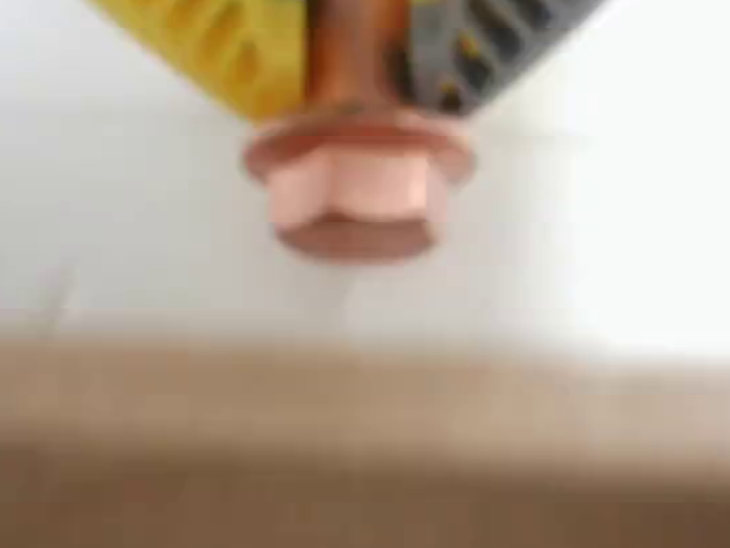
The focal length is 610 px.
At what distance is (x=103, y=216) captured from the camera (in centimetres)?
11.3

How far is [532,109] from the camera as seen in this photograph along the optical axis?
4.30 inches

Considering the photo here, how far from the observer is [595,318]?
0.116m

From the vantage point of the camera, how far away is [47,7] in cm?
10.6

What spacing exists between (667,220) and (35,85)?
0.382 ft

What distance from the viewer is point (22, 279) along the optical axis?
11.5 cm

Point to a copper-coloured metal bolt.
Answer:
(353, 190)

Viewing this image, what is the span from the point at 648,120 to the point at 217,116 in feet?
0.254

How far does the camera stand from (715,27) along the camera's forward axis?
10.7 cm

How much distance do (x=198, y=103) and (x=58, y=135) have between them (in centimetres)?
2.6

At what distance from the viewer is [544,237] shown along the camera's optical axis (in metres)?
0.114

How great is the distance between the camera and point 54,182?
0.111 metres

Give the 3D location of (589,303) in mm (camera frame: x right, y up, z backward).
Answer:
(42, -6, -116)

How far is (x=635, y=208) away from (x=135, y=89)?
9.3 centimetres

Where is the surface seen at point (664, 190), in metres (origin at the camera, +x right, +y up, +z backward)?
(0.055, 0.015, -0.112)
